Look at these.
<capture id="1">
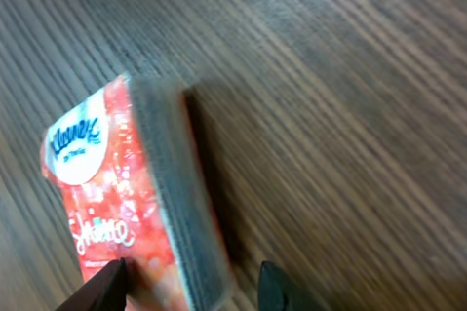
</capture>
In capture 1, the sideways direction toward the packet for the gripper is left.
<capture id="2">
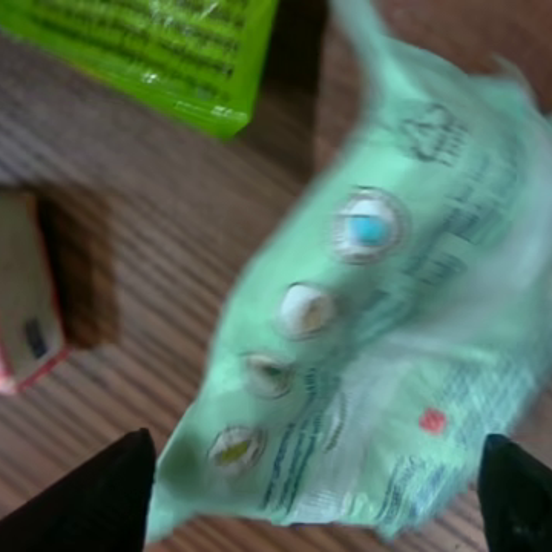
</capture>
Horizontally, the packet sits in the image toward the right.
